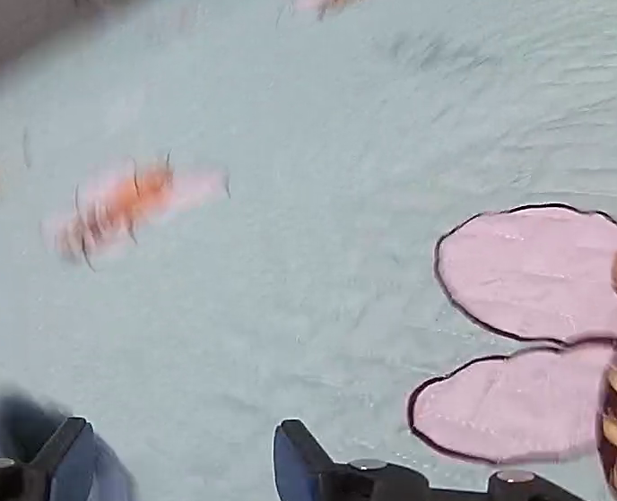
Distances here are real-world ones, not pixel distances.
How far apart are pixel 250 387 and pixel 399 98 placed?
21.5 cm

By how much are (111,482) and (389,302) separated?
11.2 cm

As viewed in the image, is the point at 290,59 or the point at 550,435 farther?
the point at 290,59

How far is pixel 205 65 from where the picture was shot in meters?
0.639

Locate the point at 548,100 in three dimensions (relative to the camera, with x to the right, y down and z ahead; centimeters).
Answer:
(11.6, -7.1, 30.1)

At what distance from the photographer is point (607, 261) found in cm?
20.1

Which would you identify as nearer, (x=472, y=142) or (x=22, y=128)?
(x=472, y=142)

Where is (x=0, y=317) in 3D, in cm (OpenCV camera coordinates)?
(-17.6, 3.8, 35.6)

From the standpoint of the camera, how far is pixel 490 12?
17.11 inches

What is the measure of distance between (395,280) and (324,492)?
140 mm

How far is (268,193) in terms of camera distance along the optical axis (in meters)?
0.343

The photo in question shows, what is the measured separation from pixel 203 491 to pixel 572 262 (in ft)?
0.452

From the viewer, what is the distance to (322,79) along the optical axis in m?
0.459

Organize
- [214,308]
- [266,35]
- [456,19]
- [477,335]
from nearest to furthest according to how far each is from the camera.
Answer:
[477,335] → [214,308] → [456,19] → [266,35]

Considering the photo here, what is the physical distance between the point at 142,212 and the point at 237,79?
0.661 feet

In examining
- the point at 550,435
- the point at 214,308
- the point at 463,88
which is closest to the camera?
the point at 550,435

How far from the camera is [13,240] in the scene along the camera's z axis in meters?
0.461

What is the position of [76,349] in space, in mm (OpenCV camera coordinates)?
(-105, 45, 290)

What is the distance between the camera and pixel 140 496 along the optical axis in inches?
7.80

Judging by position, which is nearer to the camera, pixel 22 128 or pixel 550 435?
pixel 550 435

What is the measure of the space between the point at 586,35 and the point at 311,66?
219 millimetres

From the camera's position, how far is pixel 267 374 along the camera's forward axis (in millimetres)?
225

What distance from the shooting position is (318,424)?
0.647 feet
